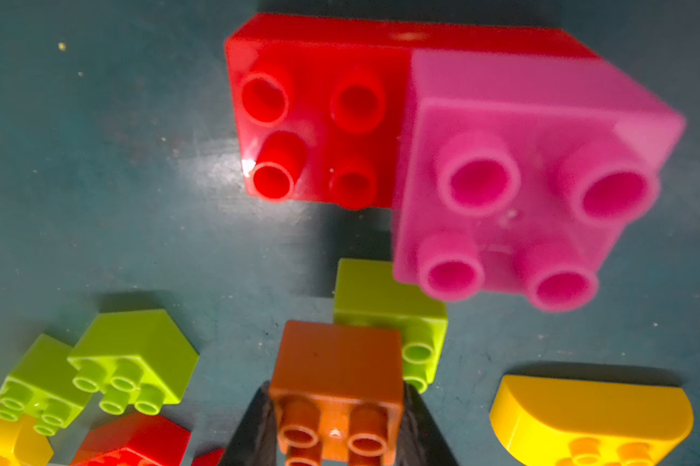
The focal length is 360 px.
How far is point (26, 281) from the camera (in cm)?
14.2
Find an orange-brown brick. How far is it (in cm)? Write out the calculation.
Pixel: (335, 390)
Endpoints: (270, 397), (402, 408)
Size in pixels = √((402 - 270)² + (408 - 397)²) = 132 px
True size ≈ 3.0 cm
Depth = focal length · true size / size in pixels = 360 · 3.0 / 132 = 8.2 cm
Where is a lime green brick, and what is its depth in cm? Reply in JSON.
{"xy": [374, 301], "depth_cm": 9.9}
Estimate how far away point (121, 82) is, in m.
0.09
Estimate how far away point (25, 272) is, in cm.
13.9
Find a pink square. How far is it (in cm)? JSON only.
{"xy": [540, 142], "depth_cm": 4.7}
